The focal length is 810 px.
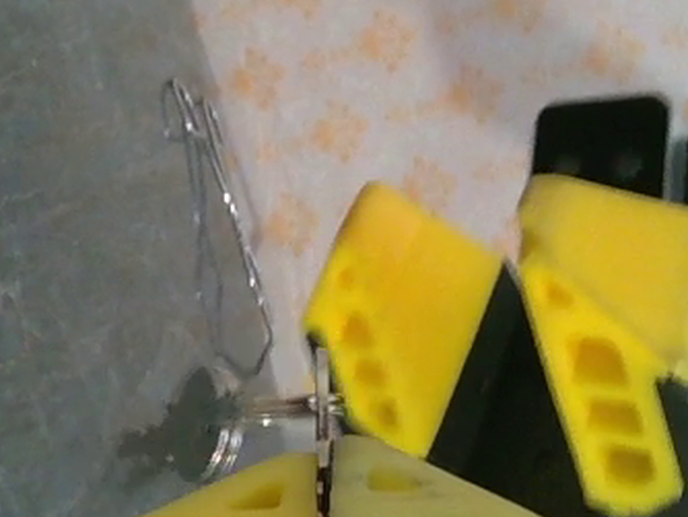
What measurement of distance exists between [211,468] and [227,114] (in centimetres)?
36.5

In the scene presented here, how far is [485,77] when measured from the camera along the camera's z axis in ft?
2.33

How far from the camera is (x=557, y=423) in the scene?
0.660 feet

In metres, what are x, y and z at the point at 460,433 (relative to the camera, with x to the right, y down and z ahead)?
(0.028, 0.042, 0.200)

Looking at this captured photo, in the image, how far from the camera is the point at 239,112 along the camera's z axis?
74.7 centimetres

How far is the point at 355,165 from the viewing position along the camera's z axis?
72.5 centimetres

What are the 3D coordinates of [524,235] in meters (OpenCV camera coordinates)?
(0.031, -0.004, 0.140)

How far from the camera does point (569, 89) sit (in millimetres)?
697

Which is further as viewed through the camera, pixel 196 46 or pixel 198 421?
pixel 196 46

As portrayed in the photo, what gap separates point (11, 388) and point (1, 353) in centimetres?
1.4

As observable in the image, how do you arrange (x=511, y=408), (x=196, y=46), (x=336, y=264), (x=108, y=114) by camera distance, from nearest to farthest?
(x=336, y=264) < (x=511, y=408) < (x=108, y=114) < (x=196, y=46)

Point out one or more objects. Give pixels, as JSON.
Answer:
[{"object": "small ring", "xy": [279, 408]}, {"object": "thin silver key", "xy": [324, 454]}]

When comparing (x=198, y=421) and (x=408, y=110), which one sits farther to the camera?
(x=408, y=110)

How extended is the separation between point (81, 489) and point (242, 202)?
41.9 cm

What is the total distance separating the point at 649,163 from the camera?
0.23 meters

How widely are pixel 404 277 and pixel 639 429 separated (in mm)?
57

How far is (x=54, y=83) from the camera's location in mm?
404

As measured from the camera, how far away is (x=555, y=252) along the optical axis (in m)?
0.14
